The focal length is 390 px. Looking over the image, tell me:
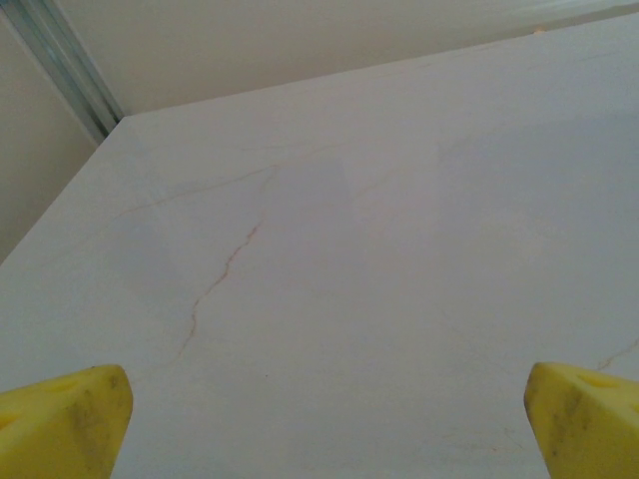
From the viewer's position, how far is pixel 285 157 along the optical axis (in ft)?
1.01

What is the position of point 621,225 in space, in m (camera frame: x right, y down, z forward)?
(0.150, -0.007, 0.194)

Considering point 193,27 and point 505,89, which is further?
point 193,27

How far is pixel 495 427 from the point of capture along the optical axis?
0.14 m

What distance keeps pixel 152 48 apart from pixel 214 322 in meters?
0.35

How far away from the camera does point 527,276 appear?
0.18 meters

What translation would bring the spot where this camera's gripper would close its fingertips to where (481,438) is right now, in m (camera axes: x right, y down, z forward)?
(0.058, 0.038, 0.049)

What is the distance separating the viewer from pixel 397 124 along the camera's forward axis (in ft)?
1.01

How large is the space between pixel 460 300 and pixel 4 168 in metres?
0.41

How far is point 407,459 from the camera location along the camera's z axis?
14.3cm

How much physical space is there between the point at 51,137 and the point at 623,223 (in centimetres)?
49.5

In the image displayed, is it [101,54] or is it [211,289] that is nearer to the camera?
[211,289]

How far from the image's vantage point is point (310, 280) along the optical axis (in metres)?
0.21

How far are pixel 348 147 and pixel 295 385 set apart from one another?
7.39 inches

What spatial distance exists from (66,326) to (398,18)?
15.29 inches

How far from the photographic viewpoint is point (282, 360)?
0.18 metres

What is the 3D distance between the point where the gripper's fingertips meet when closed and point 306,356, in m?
0.09

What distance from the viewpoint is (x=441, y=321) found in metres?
0.18

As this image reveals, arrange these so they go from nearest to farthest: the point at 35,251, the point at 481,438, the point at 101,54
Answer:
the point at 481,438, the point at 35,251, the point at 101,54

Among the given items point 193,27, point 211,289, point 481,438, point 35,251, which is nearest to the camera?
point 481,438

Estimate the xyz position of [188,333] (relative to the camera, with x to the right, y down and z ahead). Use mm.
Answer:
(-70, 50, 207)

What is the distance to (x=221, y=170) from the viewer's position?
31.8 centimetres

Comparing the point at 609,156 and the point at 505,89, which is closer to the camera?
the point at 609,156

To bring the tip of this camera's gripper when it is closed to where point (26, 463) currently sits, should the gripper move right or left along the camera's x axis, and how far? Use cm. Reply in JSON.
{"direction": "left", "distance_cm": 5.0}

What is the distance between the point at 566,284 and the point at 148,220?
0.879 feet

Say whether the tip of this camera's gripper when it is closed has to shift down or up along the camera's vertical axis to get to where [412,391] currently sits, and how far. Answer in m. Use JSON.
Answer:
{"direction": "down", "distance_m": 0.028}

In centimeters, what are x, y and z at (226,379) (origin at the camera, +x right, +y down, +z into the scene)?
(-4.4, 6.6, 18.3)
